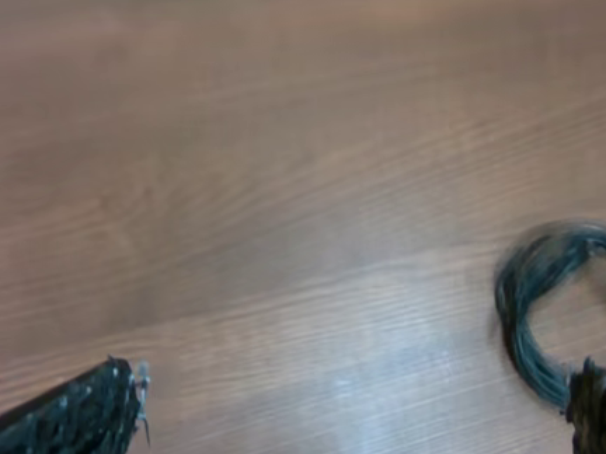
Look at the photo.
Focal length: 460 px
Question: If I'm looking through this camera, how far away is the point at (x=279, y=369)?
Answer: 331 mm

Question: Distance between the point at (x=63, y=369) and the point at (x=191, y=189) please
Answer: 163 mm

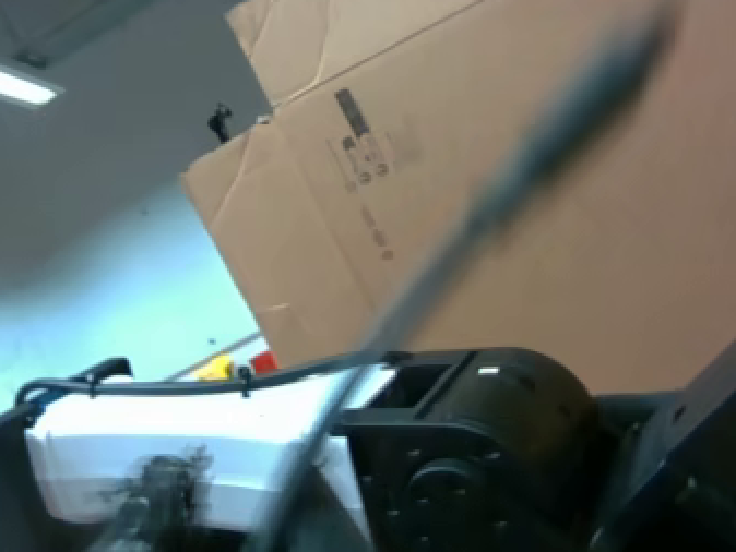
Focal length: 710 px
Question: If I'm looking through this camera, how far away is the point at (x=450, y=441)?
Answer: 225 mm

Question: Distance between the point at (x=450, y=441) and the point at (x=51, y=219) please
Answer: 4310 mm

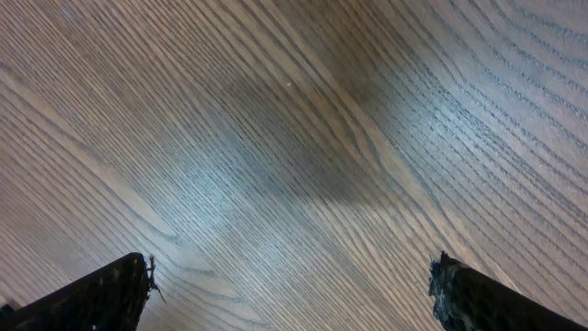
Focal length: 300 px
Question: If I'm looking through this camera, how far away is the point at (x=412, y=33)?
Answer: 159 mm

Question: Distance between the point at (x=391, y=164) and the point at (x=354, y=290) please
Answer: 97 mm

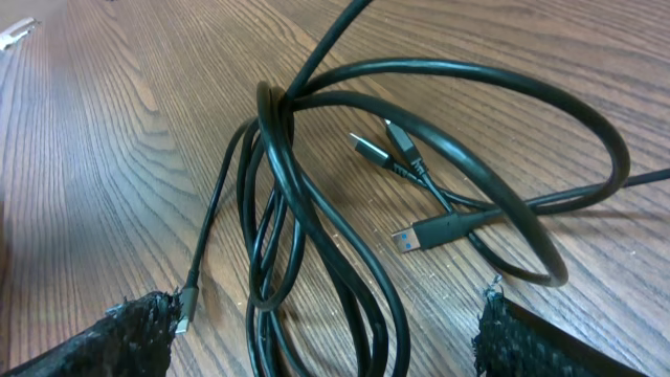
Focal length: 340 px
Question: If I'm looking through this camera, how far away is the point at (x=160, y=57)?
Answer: 397 mm

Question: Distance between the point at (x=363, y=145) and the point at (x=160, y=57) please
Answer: 311 mm

